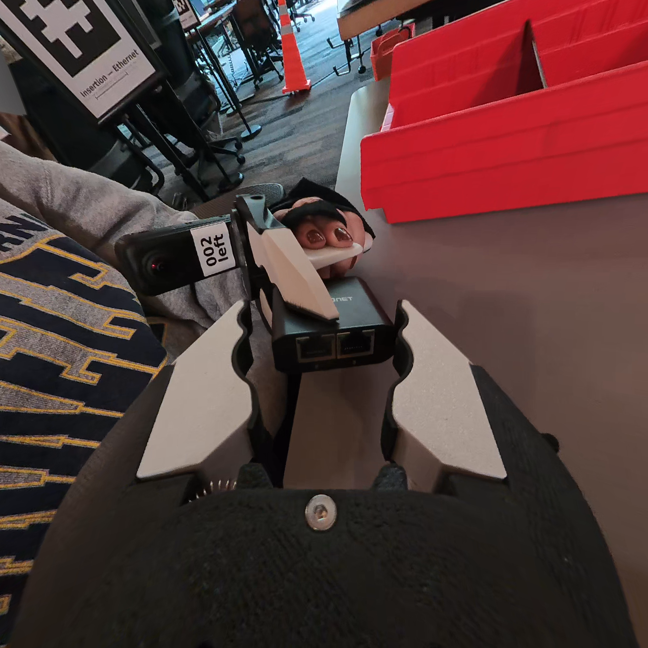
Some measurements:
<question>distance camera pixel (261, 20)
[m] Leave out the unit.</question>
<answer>3.178</answer>
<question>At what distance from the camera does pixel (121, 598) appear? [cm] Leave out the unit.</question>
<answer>4.1</answer>
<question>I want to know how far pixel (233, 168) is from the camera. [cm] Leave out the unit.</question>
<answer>241.5</answer>
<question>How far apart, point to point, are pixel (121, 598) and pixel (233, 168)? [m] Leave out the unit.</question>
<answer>2.874</answer>
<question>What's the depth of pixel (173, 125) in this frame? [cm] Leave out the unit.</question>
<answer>204.5</answer>
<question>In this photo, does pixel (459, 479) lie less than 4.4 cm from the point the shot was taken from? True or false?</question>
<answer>False</answer>
